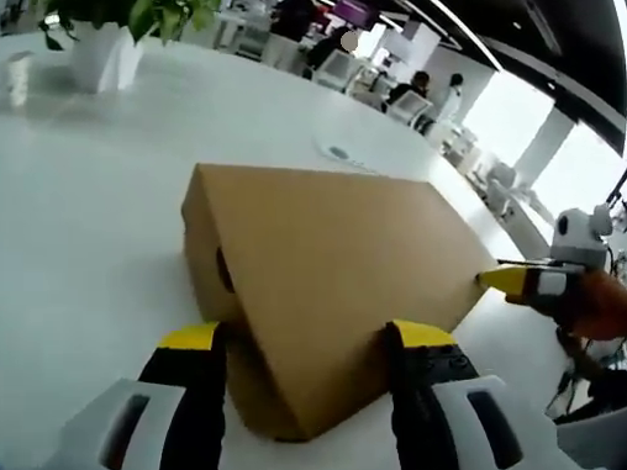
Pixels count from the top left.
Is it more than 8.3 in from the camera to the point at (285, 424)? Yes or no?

no

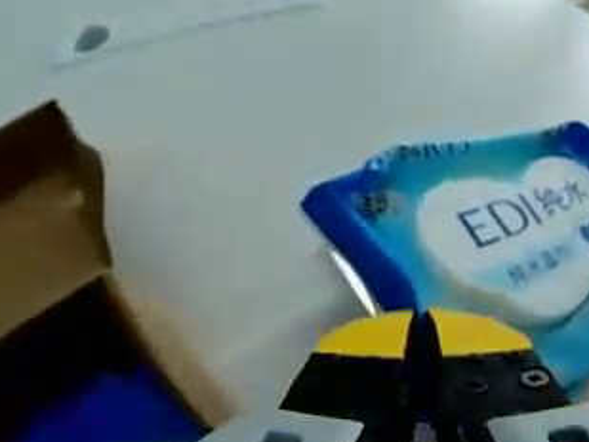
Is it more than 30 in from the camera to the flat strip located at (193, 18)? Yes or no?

no

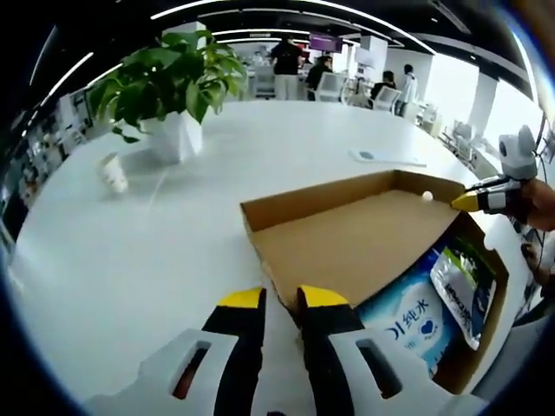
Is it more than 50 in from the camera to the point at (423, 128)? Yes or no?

yes

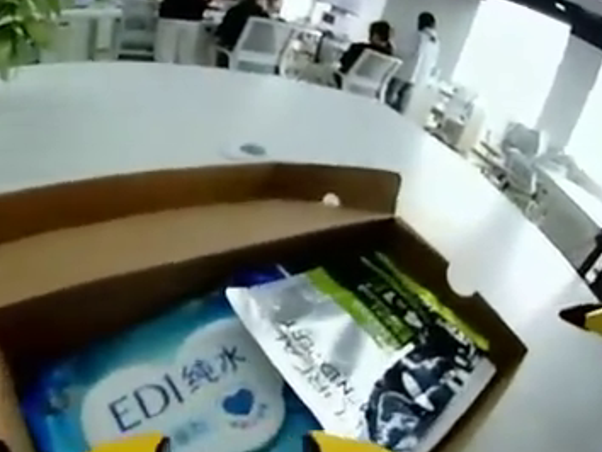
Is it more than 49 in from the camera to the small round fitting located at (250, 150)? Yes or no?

no

